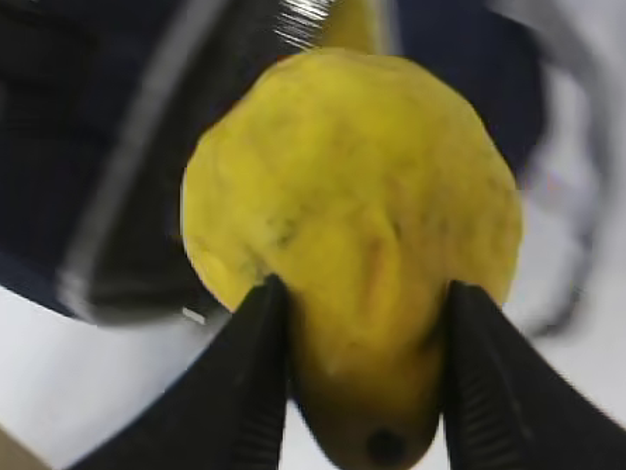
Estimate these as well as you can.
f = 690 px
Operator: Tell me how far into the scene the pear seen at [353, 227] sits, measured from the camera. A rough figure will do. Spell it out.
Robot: Four inches.
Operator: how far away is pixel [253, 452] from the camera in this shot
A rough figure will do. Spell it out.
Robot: Four inches.
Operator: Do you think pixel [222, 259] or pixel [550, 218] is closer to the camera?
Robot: Pixel [222, 259].
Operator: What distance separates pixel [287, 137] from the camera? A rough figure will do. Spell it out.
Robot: Four inches.
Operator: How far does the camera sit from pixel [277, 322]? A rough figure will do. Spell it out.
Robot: Four inches.
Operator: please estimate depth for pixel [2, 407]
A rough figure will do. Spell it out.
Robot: Twenty inches.
